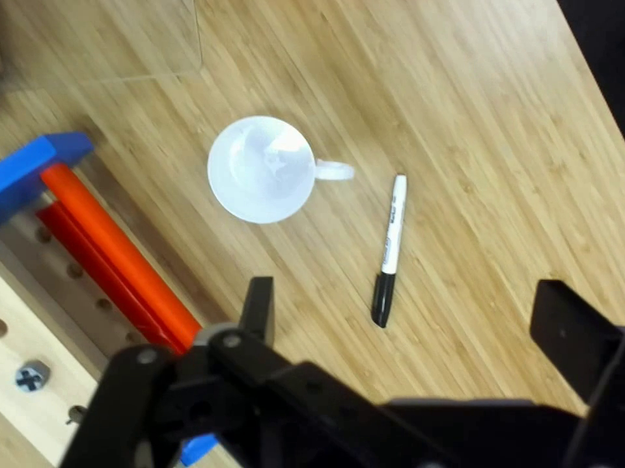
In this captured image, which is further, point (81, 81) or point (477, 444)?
point (81, 81)

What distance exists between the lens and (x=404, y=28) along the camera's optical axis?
0.377m

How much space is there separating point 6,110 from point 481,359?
46.5 cm

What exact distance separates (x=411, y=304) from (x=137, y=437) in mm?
373

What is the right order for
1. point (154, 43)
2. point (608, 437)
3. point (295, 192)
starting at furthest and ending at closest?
1. point (154, 43)
2. point (295, 192)
3. point (608, 437)

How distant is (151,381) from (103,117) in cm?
34.5

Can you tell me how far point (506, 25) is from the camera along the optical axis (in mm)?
377

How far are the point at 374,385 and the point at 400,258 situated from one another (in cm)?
13.0

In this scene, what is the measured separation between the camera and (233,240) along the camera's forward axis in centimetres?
41.9

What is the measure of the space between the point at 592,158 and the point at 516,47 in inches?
4.52

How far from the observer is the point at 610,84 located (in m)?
1.193

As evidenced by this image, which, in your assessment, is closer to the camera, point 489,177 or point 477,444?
point 477,444

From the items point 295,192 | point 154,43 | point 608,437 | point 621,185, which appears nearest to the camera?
point 608,437

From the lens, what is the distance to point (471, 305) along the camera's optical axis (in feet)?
1.435

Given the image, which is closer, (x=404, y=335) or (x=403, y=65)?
(x=403, y=65)

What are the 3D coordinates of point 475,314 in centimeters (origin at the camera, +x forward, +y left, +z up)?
(44.0, -15.1, -7.4)

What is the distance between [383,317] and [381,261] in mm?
51

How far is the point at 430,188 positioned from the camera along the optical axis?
0.409m

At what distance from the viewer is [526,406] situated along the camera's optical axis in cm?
9.5

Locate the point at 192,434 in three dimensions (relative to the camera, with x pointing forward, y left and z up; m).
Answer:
(0.115, 0.029, -0.048)

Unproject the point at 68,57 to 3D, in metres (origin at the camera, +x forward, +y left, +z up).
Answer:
(0.378, 0.192, 0.139)

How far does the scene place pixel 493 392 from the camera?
0.460m

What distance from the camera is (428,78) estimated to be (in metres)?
0.387
